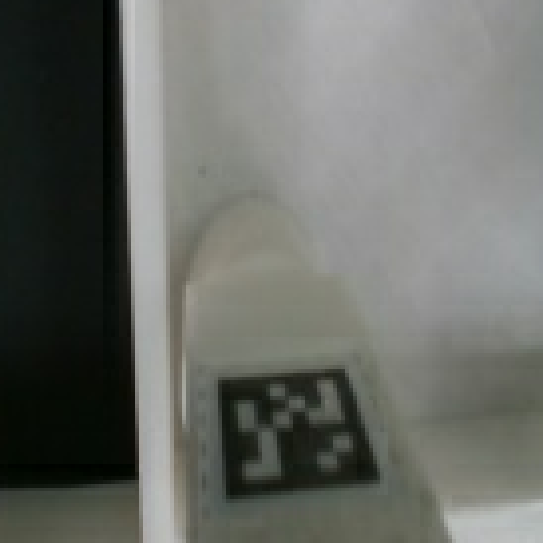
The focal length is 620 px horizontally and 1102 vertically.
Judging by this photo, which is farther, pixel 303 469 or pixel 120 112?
pixel 120 112

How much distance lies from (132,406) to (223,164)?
4.1 cm

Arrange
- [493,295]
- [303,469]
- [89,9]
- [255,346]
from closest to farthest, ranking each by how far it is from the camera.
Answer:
[303,469] → [255,346] → [89,9] → [493,295]

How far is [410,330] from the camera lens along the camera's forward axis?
0.16m

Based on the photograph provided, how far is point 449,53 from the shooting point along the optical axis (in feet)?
0.49

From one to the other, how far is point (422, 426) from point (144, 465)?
0.07 meters

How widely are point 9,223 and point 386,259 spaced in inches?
3.50

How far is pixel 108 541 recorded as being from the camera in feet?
0.47

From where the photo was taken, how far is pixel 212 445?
0.09 m

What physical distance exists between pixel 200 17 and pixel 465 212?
0.229ft

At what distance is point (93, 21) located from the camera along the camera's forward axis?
13.8 centimetres

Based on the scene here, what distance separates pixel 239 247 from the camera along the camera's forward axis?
0.14 metres

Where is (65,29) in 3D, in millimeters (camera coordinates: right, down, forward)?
(-45, -29, 138)

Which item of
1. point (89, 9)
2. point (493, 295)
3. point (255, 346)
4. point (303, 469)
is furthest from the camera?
point (493, 295)

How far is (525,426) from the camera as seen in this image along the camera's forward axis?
6.43 inches

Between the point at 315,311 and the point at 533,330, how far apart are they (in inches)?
3.05

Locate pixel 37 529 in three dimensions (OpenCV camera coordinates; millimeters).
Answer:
(-56, 34, 147)

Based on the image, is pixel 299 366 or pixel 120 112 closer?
pixel 299 366

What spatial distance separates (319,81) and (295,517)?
8.1 cm

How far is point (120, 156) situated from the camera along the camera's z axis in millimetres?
144

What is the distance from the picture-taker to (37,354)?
0.487ft

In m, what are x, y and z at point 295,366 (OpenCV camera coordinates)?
(0.004, 0.009, 0.102)

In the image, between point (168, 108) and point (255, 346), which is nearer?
point (255, 346)
